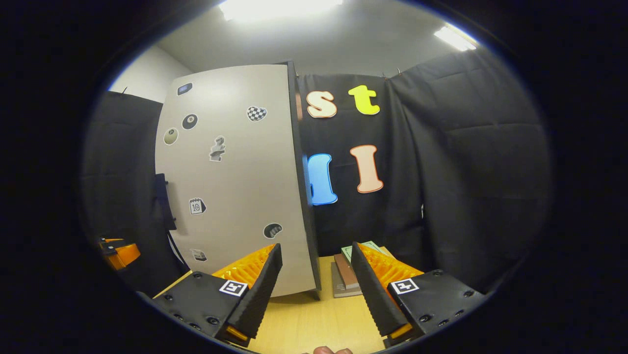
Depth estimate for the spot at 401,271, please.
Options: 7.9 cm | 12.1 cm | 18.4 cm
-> 7.9 cm
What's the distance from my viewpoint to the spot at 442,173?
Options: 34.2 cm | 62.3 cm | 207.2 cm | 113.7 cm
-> 62.3 cm
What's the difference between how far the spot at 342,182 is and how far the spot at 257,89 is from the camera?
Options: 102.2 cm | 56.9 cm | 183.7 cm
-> 56.9 cm
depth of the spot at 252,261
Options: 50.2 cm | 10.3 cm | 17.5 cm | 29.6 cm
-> 10.3 cm
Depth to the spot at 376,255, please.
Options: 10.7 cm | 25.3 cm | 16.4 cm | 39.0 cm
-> 10.7 cm
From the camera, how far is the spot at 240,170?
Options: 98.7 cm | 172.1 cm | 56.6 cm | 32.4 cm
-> 32.4 cm
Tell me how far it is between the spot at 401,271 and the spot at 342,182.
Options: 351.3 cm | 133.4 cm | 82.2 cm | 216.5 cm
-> 82.2 cm
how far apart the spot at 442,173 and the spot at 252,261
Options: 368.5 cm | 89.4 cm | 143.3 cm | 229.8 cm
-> 89.4 cm
